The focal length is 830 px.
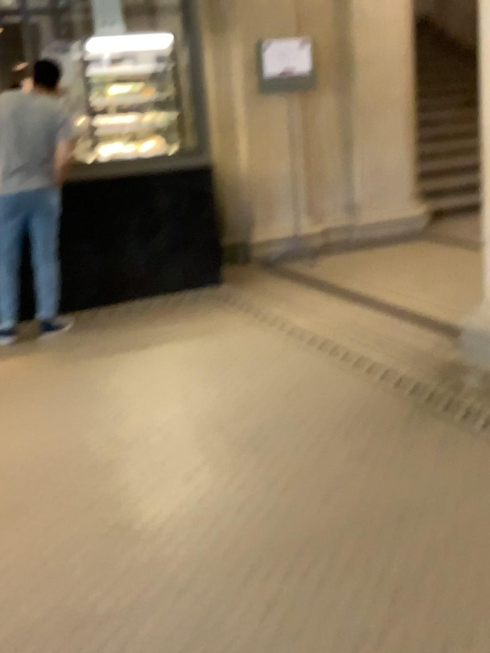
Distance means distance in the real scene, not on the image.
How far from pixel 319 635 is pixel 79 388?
2396 mm

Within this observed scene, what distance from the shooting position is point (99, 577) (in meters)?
2.67

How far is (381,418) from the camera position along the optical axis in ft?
12.1

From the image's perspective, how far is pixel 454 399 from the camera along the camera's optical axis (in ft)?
12.5

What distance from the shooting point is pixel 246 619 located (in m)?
2.41

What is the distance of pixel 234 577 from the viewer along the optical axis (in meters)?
2.61

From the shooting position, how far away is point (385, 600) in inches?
95.8

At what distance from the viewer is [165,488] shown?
3207 mm

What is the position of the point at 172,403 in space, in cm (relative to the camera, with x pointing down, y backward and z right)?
(37, -407, -35)

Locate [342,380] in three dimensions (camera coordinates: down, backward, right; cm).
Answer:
(27, -418, 49)

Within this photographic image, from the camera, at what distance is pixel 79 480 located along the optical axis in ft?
10.9

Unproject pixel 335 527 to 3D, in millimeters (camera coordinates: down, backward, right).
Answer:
(670, -2842, 301)

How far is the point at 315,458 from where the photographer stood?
336cm
